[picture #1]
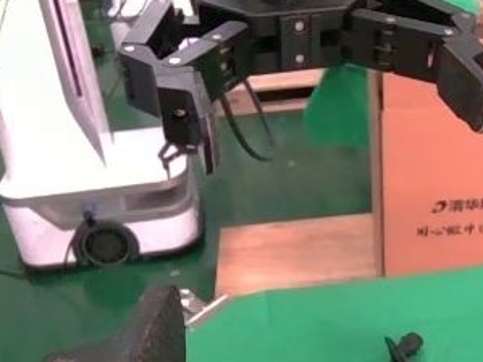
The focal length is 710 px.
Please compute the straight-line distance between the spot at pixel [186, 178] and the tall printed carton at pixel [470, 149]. roughly 1.16 metres
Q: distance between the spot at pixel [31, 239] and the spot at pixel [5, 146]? roughly 0.31 metres
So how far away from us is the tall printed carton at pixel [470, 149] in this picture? roughly 1.56 metres
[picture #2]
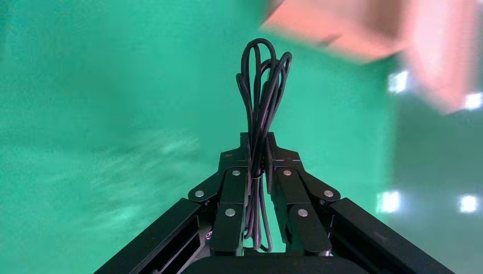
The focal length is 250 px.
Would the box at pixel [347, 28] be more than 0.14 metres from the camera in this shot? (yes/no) yes
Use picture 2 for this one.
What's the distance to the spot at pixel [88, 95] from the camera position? roughly 0.25 metres
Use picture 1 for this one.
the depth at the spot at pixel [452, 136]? roughly 1.55 metres
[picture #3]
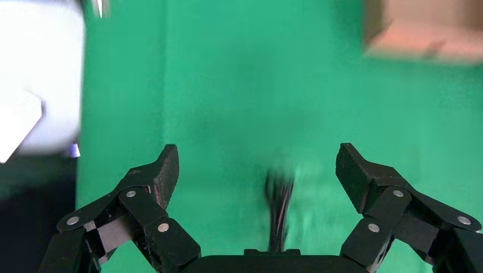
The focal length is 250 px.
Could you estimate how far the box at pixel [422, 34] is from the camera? roughly 0.33 metres
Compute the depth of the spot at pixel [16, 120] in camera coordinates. roughly 0.27 metres
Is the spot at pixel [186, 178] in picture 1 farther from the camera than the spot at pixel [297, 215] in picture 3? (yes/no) yes
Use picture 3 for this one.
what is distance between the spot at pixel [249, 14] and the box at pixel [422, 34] roughly 0.23 metres
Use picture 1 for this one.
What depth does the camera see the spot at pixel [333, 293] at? roughly 0.97 metres
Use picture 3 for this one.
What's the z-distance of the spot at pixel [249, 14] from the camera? roughly 0.32 metres
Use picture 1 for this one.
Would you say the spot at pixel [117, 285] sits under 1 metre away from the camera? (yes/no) no
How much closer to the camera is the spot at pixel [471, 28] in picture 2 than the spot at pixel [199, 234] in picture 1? 2.18 metres
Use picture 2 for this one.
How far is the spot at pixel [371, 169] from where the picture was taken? roughly 0.36 metres
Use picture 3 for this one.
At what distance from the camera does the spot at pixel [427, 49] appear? roughly 0.34 metres
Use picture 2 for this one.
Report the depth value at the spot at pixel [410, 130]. roughly 0.38 metres
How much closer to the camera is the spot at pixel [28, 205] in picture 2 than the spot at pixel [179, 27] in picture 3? 0.07 metres
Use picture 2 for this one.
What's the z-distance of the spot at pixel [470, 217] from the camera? roughly 0.43 metres
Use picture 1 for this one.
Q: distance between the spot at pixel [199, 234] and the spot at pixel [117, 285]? roughly 0.34 metres
